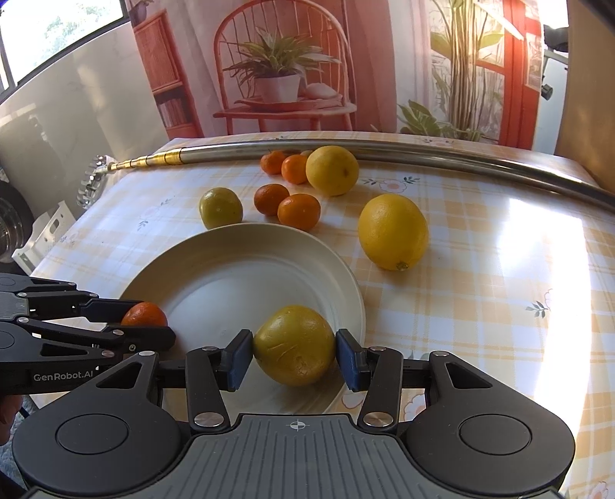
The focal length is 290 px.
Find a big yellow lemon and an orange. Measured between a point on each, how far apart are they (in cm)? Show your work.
Big yellow lemon: at (331, 169), depth ≈ 27.0 cm
Orange: at (300, 210), depth ≈ 25.3 cm
Difference across the image ≈ 5.6 cm
Depth difference = 27.0 - 25.3 = 1.7 cm
Total distance = √(difference across the image² + depth difference²) = √(5.6² + 1.7²) = 5.9 cm
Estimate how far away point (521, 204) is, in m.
0.248
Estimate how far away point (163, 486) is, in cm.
3.5
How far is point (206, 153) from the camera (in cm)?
42.3
